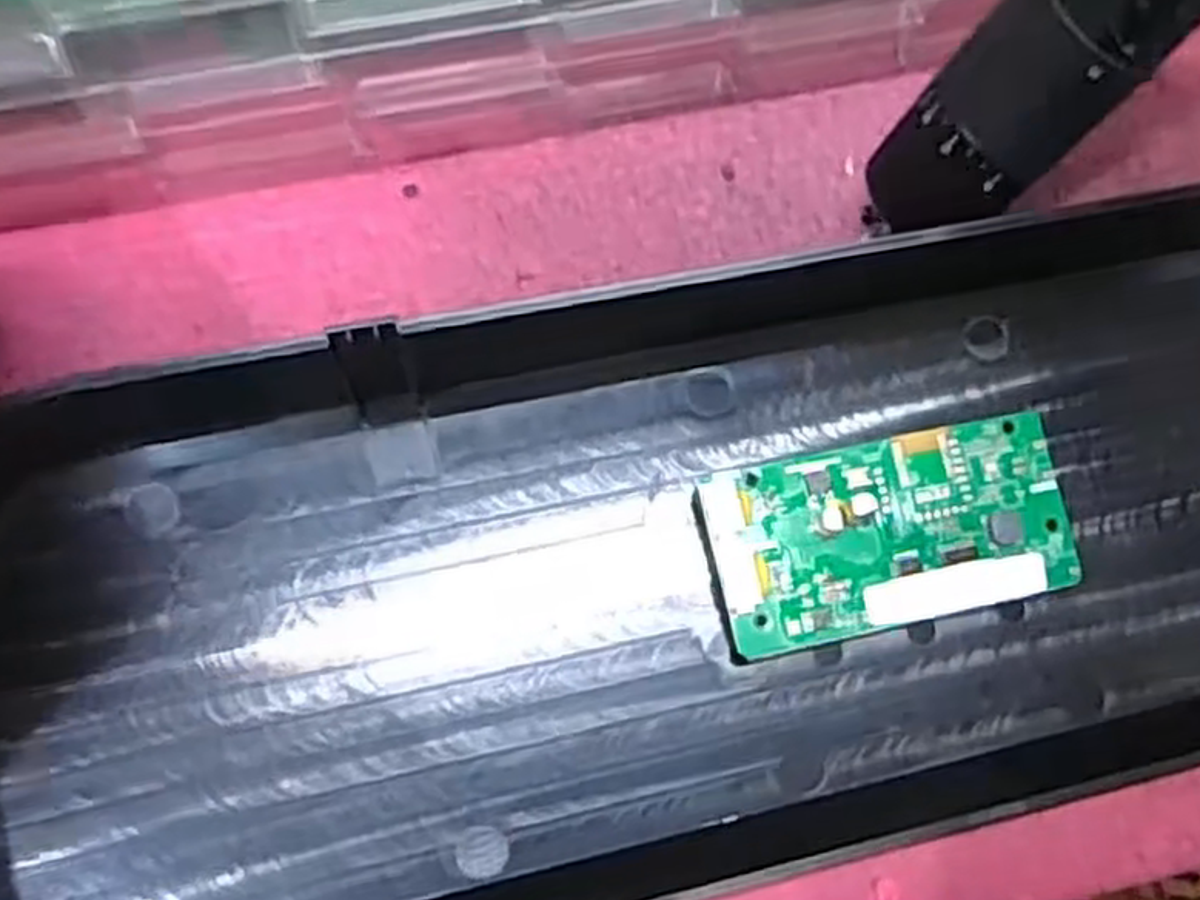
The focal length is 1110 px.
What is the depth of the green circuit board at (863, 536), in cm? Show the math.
Opposite edges: (711, 574), (1063, 493)
Real size ≈ 9.3 cm
Size in pixels = √((1063 - 711)² + (574 - 493)²) = 361 px
Distance from the camera = focal length · real size / size in pixels = 1110 · 9.3 / 361 = 28.6 cm
